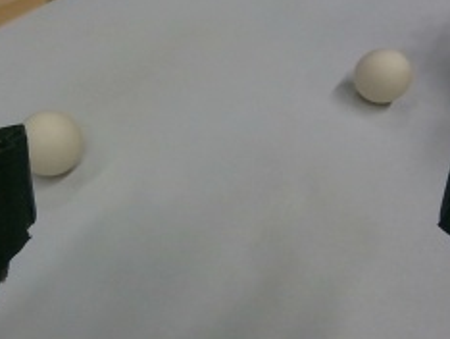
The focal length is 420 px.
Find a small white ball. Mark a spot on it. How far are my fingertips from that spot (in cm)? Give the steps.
Where the fingertips would meet: pixel (233, 155), depth ~ 11.4 cm
Small white ball: pixel (52, 130), depth ~ 24.6 cm
Forward = object depth - fingertip depth = 24.6 - 11.4 = 13.2 cm
Right of the fingertips ~ -9.5 cm
Down from the fingertips ~ -0.6 cm
Distance = sqrt(forward**2 + right**2 + down**2) = sqrt(13.2**2 + (-9.5)**2 + (-0.6)**2) = 16.3 cm
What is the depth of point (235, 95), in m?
0.32
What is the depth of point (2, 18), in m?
0.43
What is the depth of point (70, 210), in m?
0.25
